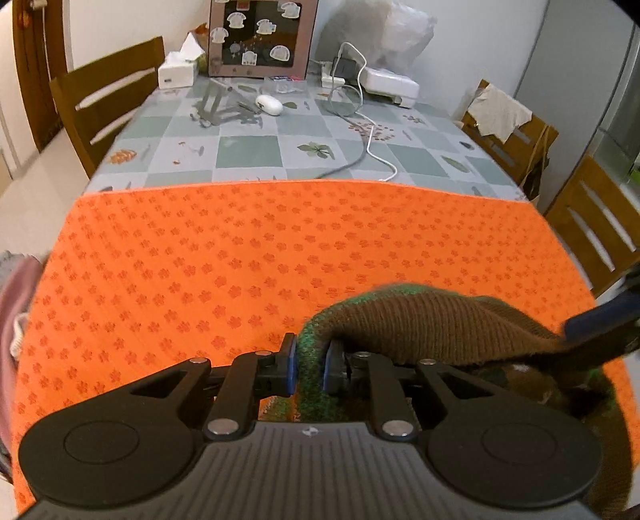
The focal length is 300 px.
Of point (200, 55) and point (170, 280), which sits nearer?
point (170, 280)

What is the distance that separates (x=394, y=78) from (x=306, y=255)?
585mm

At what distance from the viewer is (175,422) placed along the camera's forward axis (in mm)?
56

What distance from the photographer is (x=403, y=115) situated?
63.5cm

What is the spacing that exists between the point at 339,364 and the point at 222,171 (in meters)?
0.341

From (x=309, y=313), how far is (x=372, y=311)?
119 mm

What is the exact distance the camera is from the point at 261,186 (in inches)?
14.21

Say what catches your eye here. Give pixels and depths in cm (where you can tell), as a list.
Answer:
- brown-green knit garment (420, 320)
- orange mat (239, 248): 29.0 cm

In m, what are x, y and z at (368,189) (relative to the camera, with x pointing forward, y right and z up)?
(0.390, 0.075, 0.107)

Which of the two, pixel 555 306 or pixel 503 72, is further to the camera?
pixel 503 72

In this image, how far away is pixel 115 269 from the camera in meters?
0.253

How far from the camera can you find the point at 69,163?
1.298m

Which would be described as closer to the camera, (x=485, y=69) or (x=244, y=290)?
(x=244, y=290)

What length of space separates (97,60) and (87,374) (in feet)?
2.633

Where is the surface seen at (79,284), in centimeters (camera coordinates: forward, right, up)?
(23.3, -23.6, -1.7)

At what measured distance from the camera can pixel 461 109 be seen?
106.8 cm

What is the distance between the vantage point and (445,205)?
1.329ft

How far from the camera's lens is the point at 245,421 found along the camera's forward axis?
61 mm
